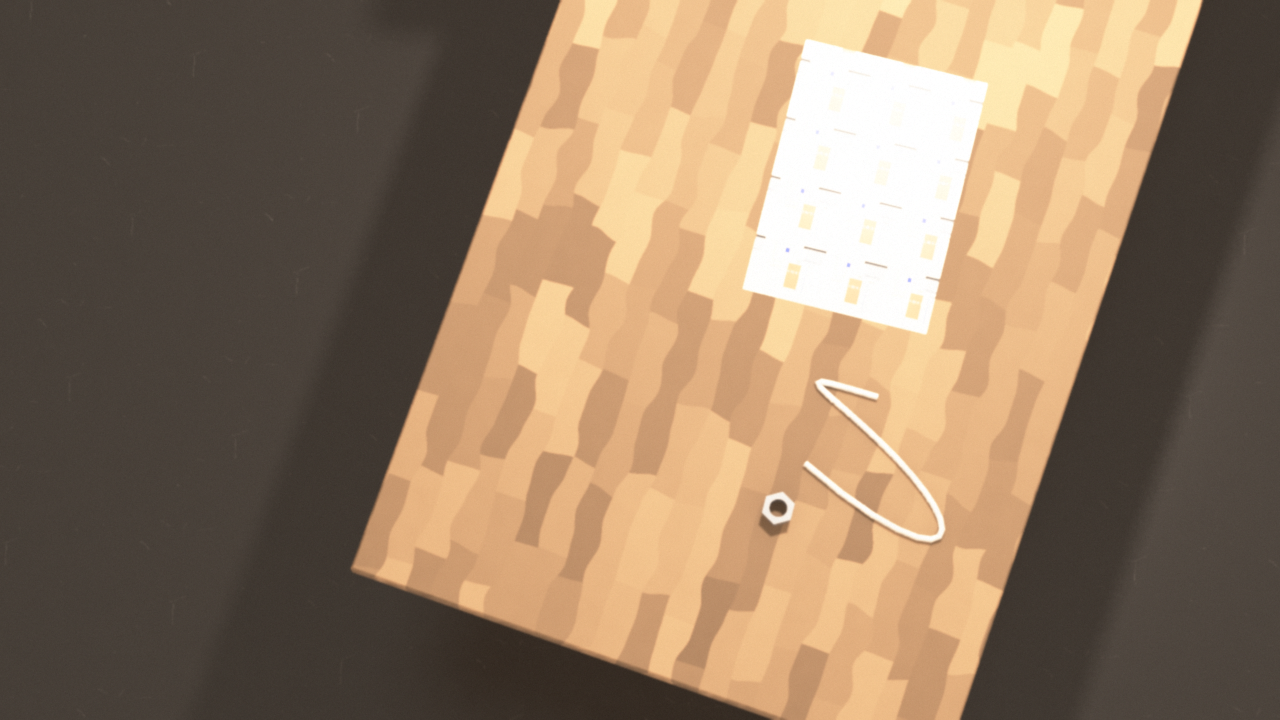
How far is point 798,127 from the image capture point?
15.487 ft

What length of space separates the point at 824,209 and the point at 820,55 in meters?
0.18

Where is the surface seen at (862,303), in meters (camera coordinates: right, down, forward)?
(0.248, -0.063, 4.681)

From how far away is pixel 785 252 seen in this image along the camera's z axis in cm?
469.2

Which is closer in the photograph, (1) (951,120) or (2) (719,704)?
(1) (951,120)

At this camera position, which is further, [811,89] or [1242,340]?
[1242,340]

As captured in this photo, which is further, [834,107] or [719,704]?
[719,704]

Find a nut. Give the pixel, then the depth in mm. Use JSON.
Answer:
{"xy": [782, 499], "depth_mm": 4620}

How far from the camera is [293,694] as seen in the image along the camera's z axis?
17.212ft

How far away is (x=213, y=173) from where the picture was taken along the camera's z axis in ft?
17.64

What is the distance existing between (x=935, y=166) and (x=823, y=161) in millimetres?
126

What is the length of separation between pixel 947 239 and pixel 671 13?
405 millimetres

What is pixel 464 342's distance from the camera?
467.3 centimetres

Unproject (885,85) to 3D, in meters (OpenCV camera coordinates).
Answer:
(0.277, -0.309, 4.730)

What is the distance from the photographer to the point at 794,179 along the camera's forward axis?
4709 mm

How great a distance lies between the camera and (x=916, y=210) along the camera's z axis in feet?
15.43

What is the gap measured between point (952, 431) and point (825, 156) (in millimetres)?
343

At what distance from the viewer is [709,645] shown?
4.61 metres
